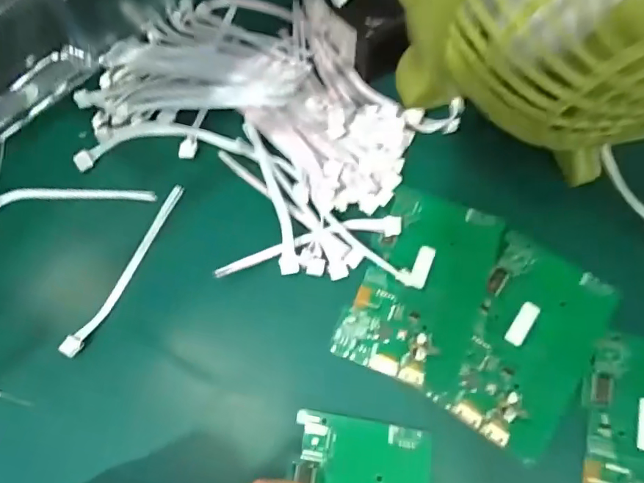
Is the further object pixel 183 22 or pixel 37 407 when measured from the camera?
pixel 183 22

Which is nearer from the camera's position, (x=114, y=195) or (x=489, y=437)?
(x=489, y=437)

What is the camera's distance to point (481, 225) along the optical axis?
356mm

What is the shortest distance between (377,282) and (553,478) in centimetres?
15.3

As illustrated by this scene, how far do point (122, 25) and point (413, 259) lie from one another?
29.2cm

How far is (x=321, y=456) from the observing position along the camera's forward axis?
0.975 feet

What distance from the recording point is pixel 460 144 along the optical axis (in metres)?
0.38

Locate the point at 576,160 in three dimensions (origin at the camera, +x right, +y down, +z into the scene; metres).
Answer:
(0.180, -0.058, 0.362)

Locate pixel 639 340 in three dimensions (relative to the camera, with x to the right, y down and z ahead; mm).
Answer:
(203, 63, 329)

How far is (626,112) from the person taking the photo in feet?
0.83

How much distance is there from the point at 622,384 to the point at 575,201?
127mm

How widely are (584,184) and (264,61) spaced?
254 mm

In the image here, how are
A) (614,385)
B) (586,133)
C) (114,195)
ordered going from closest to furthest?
1. (586,133)
2. (614,385)
3. (114,195)

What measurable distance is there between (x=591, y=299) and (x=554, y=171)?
0.318ft

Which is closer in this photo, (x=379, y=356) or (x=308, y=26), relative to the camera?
(x=379, y=356)

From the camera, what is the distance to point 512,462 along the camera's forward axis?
11.77 inches

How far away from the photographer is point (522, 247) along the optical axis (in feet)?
1.16

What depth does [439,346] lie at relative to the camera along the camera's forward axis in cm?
32.3

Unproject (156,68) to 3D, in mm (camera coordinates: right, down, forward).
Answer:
(-130, -136, 385)

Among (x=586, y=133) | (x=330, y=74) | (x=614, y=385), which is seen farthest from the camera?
(x=330, y=74)

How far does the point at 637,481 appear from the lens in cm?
29.7

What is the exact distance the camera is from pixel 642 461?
0.991 feet

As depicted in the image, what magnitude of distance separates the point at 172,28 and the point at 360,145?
0.659 ft
